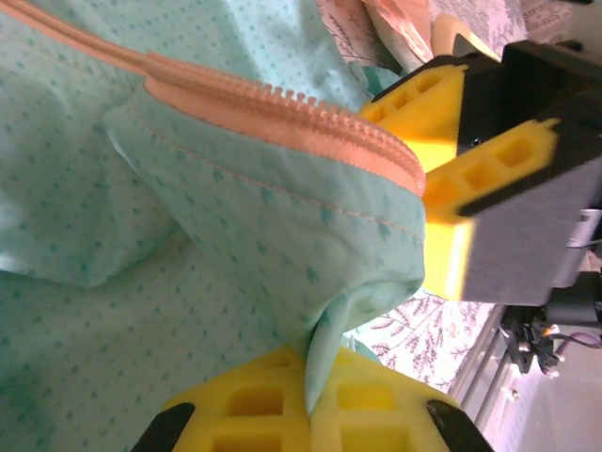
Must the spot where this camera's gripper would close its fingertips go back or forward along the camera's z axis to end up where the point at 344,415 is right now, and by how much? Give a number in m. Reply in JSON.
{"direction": "back", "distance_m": 0.033}

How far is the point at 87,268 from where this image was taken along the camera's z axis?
114mm

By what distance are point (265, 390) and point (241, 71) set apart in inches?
5.72

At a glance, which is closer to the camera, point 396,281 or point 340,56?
point 396,281

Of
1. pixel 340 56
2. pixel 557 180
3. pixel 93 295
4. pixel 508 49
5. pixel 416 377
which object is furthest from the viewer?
pixel 416 377

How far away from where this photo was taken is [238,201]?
7.1 cm

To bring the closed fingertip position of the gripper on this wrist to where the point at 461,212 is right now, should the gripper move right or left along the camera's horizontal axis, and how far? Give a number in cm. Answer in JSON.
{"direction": "right", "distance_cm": 4.1}

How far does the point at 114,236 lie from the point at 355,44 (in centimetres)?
21.0

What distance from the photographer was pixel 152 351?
12.0 cm

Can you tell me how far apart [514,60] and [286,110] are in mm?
117

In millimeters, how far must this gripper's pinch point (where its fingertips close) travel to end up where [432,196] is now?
58

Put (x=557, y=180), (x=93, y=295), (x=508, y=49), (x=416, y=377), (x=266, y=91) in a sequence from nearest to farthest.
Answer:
(x=266, y=91) < (x=557, y=180) < (x=93, y=295) < (x=508, y=49) < (x=416, y=377)

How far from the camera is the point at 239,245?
2.99 inches

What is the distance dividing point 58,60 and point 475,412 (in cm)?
38.0

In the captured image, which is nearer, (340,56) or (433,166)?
(433,166)

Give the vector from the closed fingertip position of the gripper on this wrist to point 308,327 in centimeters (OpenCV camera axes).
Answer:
(-0.1, -1.5, -2.2)

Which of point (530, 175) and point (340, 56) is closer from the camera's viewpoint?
point (530, 175)

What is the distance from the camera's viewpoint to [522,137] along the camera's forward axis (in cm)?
10.4

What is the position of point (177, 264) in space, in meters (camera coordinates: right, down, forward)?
(-0.046, 0.013, 0.132)

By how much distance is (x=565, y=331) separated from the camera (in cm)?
47.4

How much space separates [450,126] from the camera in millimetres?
149

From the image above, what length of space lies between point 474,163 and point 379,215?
54mm

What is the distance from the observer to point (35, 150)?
10.9 centimetres

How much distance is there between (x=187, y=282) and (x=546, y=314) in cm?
43.5

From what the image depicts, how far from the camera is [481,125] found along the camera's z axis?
15.2 centimetres

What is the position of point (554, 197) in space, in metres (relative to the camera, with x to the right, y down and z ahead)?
(0.065, -0.008, 0.094)

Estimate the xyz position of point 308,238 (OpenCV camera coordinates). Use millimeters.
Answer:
(1, 2, 67)
